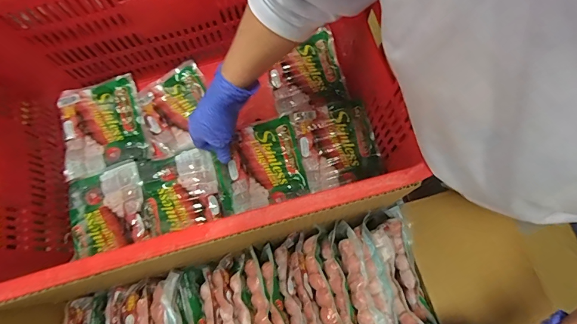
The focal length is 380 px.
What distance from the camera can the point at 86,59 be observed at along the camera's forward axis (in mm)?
582

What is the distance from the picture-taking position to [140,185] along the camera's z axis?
57.0cm

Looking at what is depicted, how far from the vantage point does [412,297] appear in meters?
0.47

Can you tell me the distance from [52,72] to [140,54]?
0.14 metres

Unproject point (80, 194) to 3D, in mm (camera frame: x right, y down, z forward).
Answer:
(-311, 48, 568)

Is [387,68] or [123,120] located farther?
[123,120]

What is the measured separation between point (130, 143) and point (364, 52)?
1.287 feet

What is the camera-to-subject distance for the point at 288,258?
51.0cm

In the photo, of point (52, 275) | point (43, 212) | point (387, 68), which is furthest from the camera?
point (43, 212)

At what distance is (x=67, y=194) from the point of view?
1.871 feet

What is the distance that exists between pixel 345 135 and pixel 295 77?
146mm

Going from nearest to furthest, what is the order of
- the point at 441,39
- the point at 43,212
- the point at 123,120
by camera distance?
the point at 441,39 → the point at 43,212 → the point at 123,120

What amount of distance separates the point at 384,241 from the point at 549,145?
0.30 m

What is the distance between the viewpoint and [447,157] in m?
0.31

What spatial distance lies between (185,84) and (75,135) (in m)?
0.19

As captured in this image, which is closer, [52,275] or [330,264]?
[52,275]

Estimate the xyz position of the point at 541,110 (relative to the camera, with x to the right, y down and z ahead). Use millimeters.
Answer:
(133, -27, 196)

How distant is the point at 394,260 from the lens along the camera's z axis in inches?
18.69

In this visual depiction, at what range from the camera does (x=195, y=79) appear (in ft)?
2.17

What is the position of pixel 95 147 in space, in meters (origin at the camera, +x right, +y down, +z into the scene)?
(-0.307, -0.023, 0.605)

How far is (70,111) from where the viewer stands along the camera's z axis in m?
0.63

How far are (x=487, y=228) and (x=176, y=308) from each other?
17.10 inches
